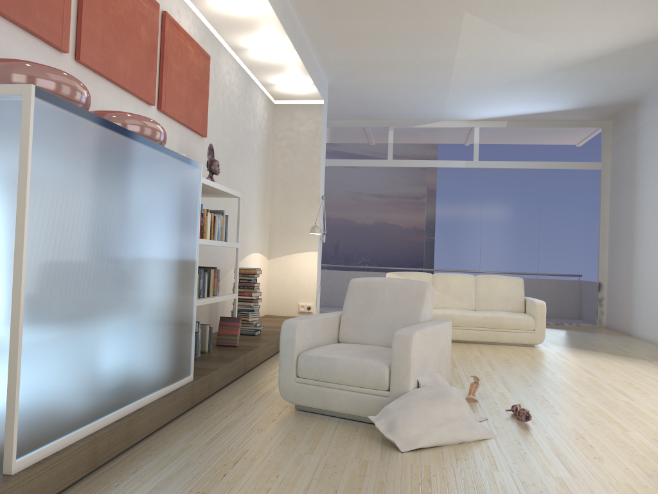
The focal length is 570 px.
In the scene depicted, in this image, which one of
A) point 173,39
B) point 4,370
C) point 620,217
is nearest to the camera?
point 4,370

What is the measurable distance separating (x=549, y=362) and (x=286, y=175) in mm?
4263

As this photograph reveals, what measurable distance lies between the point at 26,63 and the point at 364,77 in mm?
6258

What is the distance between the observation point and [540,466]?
9.14 ft

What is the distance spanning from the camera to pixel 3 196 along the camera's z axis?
206 centimetres

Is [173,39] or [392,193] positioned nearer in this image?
[173,39]

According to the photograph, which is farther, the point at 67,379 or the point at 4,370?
the point at 67,379

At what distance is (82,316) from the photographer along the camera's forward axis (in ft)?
7.92

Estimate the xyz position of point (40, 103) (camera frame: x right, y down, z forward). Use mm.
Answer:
(-1063, -526, 2098)

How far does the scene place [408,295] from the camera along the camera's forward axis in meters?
3.98

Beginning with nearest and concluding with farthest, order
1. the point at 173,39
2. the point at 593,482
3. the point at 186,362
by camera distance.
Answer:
the point at 593,482 < the point at 186,362 < the point at 173,39

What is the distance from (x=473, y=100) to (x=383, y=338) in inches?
241

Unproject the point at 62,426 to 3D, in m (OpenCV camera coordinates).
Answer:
(-1.08, 0.72, 2.30)

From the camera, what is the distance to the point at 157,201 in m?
3.07

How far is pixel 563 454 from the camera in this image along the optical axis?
2.99 meters

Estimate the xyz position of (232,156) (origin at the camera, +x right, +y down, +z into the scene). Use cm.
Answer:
(-108, -102, 641)

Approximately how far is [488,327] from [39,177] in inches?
236

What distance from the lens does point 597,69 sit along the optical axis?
7.39 meters

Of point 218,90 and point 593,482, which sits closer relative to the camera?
point 593,482

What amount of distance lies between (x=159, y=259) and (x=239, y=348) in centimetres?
206

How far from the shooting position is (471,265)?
10239 millimetres

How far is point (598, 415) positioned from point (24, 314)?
352 centimetres

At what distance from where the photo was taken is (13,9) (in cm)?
285
